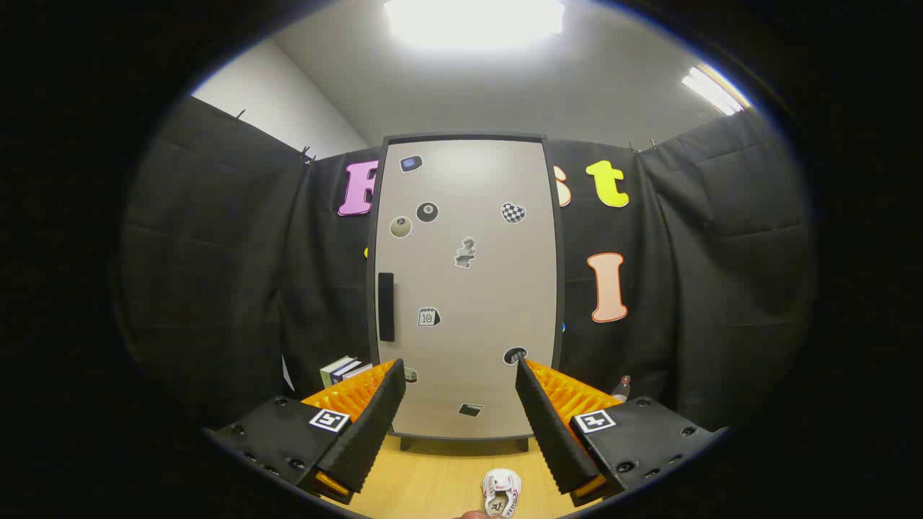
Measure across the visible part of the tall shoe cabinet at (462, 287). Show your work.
True span ≈ 32.6 cm
Edge pixels: (391, 287), (557, 287)
Span in the image = 557 - 391 = 166 px
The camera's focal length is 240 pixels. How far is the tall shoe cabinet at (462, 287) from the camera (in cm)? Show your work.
Depth = focal length · true span / span in the image = 240 · 32.6 / 166 = 47.1 cm
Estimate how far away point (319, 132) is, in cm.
113.1
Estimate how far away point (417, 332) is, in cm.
44.2
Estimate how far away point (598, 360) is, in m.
0.874
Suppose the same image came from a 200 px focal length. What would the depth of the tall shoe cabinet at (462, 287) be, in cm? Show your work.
Depth = focal length · true span / span in the image = 200 · 32.6 / 166 = 39.3 cm
